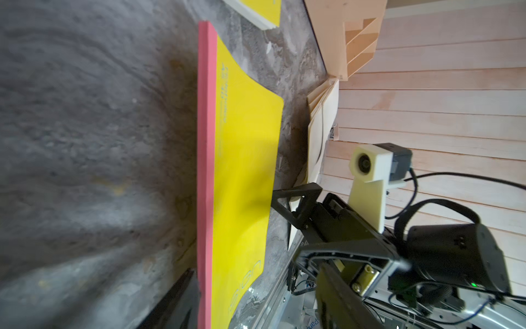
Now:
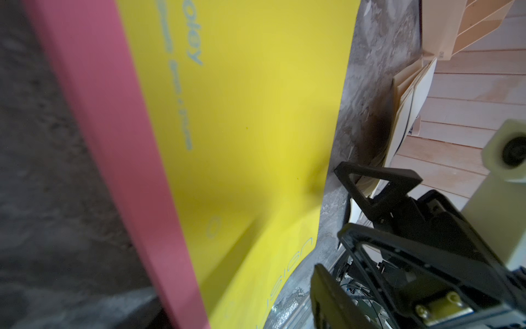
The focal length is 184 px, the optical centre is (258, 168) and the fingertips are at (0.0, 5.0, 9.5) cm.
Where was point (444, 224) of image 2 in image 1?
[345, 217]
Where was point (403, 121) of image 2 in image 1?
[318, 132]
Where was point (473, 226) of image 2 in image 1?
[357, 212]
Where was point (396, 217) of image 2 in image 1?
[314, 221]
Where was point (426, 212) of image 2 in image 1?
[331, 211]
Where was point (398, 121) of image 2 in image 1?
[311, 133]
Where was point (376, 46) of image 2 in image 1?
[284, 75]
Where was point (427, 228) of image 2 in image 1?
[337, 224]
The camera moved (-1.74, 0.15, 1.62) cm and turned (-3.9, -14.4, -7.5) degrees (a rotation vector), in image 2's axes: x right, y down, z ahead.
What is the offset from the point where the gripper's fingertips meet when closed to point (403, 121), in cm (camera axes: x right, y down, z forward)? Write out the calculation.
Same point in image 1: (318, 132)
Lens distortion: small
Corrected for the turn = (318, 132) rotated by (3.9, 14.4, 7.5) degrees = (382, 126)
Parallax in x = 382 − 403 = -21 px
Pixels from centre = 382 − 258 = 124 px
Depth = (focal length × move right − pixels from centre × move ahead) ÷ parallax = (184 × (-1.74) − 124 × 1.62) ÷ (-21) = (-320.16 − 200.88) ÷ (-21) = -521.04 ÷ (-21) = 24.8 cm
Right of the camera ≈ 19.7 cm
Down from the camera ≈ -5.9 cm
Offset = (right, down, depth) − fingertips = (19.7, -5.9, 24.8) − (0.0, 5.0, 9.5) = (19.7, -10.9, 15.3) cm
Is that point where the fingertips would close? no
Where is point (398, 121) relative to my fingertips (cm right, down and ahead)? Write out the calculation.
Same point in image 1: (311, 133)
Lens distortion: small
Corrected for the turn = (311, 133) rotated by (3.9, 14.4, 7.5) degrees = (373, 126)
Parallax in x = 373 − 398 = -25 px
Pixels from centre = 373 − 258 = 115 px
Depth = (focal length × move right − pixels from centre × move ahead) ÷ parallax = (184 × (-1.74) − 115 × 1.62) ÷ (-25) = (-320.16 − 186.3) ÷ (-25) = -506.46 ÷ (-25) = 20.3 cm
Right of the camera ≈ 15.5 cm
Down from the camera ≈ -4.8 cm
Offset = (right, down, depth) − fingertips = (15.5, -4.8, 20.3) − (0.0, 5.0, 9.5) = (15.5, -9.8, 10.8) cm
Is that point where the fingertips would close? no
